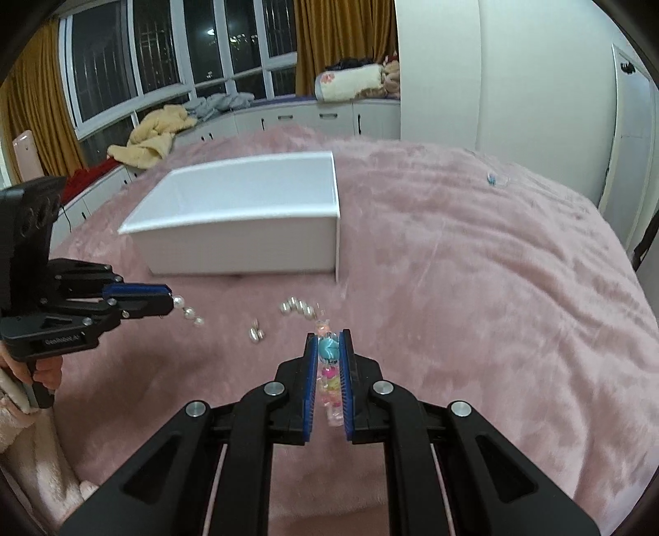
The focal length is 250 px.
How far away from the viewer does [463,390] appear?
18.9cm

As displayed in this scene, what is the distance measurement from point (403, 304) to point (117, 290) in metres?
0.276

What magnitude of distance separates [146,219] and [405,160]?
54.3 centimetres

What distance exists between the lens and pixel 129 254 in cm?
35.0

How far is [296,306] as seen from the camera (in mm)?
282

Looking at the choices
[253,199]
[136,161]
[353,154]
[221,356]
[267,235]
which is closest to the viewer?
[221,356]

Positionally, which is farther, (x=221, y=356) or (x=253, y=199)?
(x=253, y=199)

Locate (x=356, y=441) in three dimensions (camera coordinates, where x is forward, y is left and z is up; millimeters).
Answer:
(67, -9, -53)

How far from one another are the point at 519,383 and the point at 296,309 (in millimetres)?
253

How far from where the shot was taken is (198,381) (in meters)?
0.221

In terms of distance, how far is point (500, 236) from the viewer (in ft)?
1.073

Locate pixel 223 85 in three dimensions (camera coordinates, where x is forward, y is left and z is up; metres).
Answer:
(2.065, 1.178, 2.100)

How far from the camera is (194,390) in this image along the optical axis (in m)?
0.214

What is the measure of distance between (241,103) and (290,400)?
228.2 centimetres

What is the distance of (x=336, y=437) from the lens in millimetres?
183

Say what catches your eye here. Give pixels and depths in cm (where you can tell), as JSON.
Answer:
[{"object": "pink blanket", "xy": [473, 288], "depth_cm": 26.8}, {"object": "pearls", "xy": [189, 314]}, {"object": "small pearl earring", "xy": [255, 334], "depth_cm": 26.0}, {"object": "colourful bead bracelet", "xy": [329, 351]}]

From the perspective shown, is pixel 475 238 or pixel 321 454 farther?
pixel 475 238

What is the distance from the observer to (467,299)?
0.260 m
